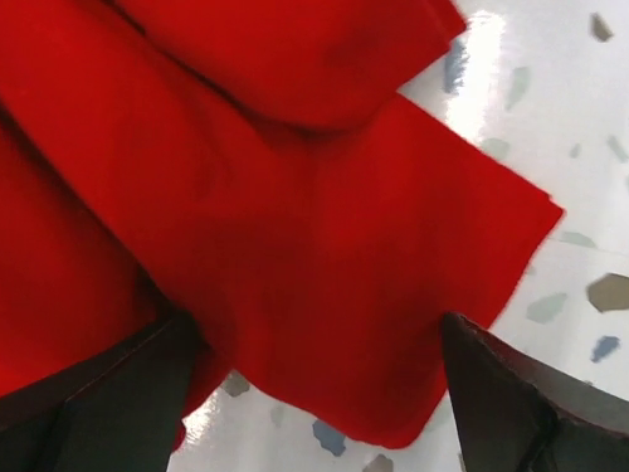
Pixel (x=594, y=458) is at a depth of 0.06 m.
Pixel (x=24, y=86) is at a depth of 0.11 m.
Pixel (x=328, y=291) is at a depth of 0.15 m.
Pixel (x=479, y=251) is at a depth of 0.16 m.
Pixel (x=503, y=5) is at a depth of 0.16 m.
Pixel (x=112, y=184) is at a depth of 0.11 m.
